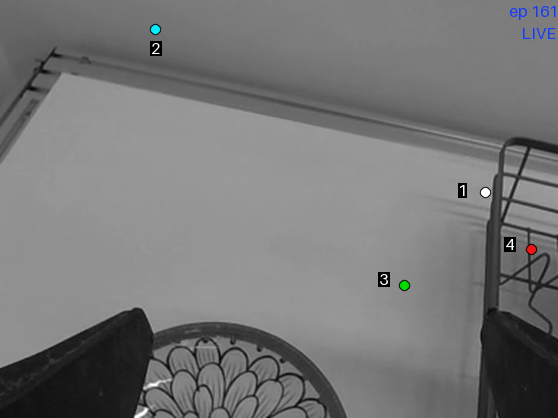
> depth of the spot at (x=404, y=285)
~501 millimetres
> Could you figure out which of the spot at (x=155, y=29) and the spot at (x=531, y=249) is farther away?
the spot at (x=155, y=29)
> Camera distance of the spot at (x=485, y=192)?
~578 millimetres
